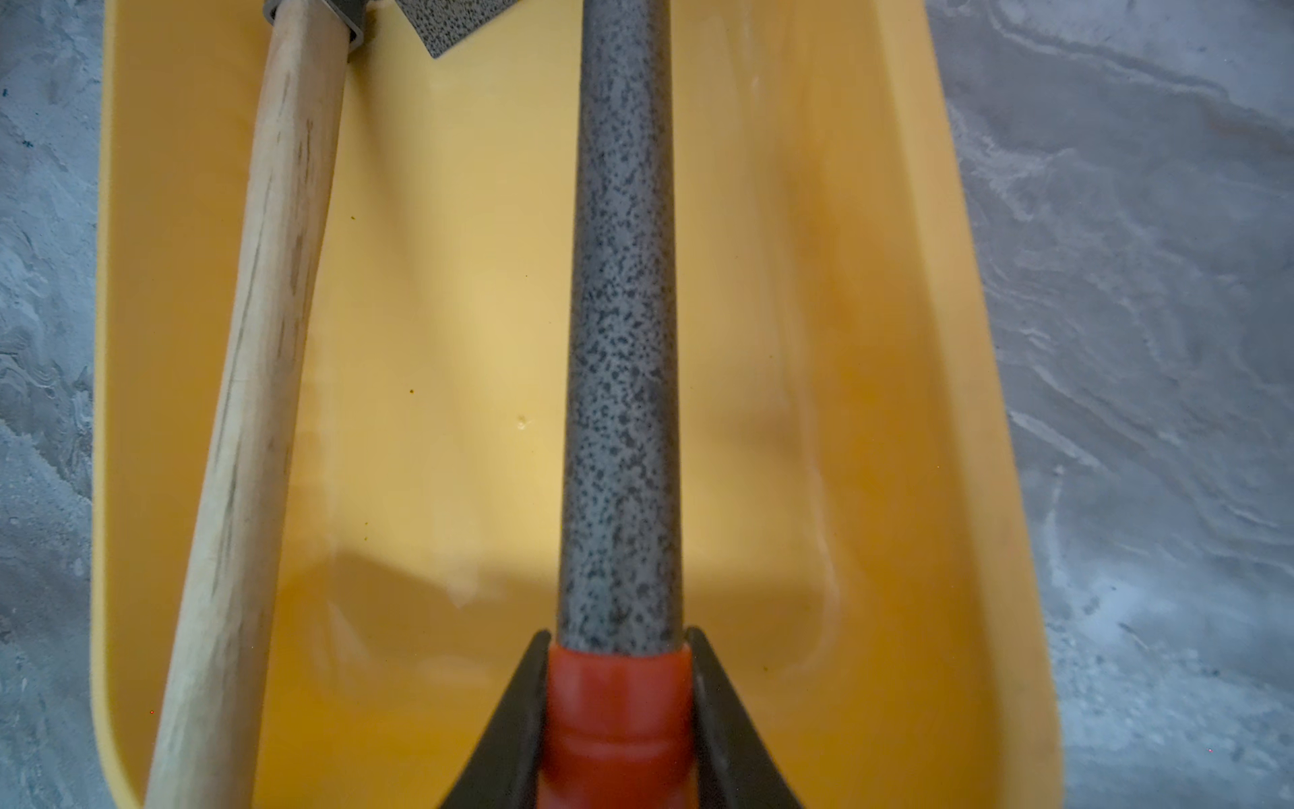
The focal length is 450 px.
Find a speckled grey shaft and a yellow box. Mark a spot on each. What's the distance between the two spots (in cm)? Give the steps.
Speckled grey shaft: at (622, 554), depth: about 7.1 cm
Yellow box: at (406, 627), depth: about 17.8 cm
Offset in the image plane: about 10.5 cm
Depth offset = 17.8 - 7.1 = 10.7 cm
Total distance = sqrt(offset in the image plane^2 + depth offset^2) = sqrt(10.5^2 + 10.7^2) = 15.0 cm
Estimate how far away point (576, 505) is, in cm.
7.6
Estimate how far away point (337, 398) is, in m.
0.194
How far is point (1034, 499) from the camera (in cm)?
13.0
